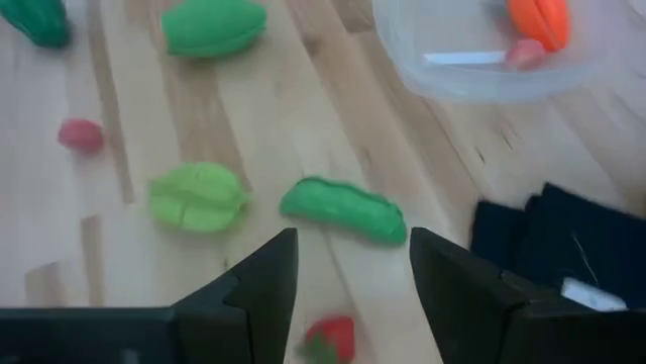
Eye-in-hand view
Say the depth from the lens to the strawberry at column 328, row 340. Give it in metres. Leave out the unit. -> 0.19
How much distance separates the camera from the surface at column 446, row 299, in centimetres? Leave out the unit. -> 8
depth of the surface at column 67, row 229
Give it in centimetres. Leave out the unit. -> 25
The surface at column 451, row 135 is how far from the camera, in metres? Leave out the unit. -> 0.27
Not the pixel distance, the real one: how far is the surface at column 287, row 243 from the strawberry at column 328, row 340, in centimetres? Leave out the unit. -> 13
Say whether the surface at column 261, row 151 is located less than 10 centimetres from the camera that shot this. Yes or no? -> no
